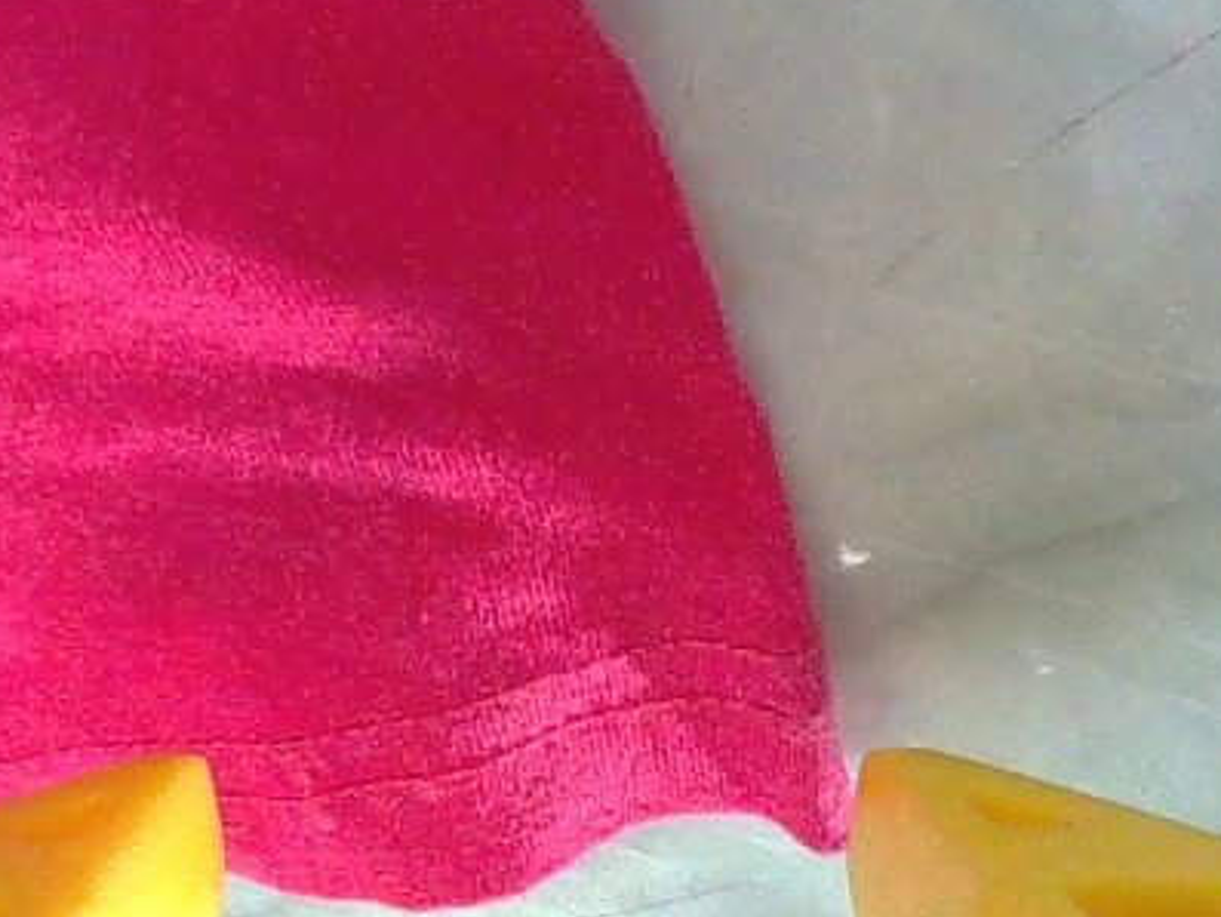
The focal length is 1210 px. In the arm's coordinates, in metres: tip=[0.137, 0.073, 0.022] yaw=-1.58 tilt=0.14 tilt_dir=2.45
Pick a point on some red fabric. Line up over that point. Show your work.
Red fabric: pixel (127, 293)
Where the gripper would land: (543, 675)
Gap right in the image ≈ -0.029 m
Gap up in the image ≈ 0.037 m
Image right, in the arm's axes = (cos(yaw), sin(yaw)) = (cos(-1.58), sin(-1.58)) = (-0.009, -1.000)
Image up, in the arm's axes = (-sin(yaw), cos(yaw)) = (1.000, -0.009)
Move = gap right * image right + gap up * image up = -0.029 * (-0.009, -1.000) + 0.037 * (1.000, -0.009) = (0.037, 0.029) m
New position = tip + move = (0.137, 0.073) + (0.037, 0.029) = (0.174, 0.102) m
Distance to move = sqrt(0.037^2 + 0.029^2) = 0.047 m
Lined up to begin with (within 0.02 m)? 0.047 >= 0.02, so no
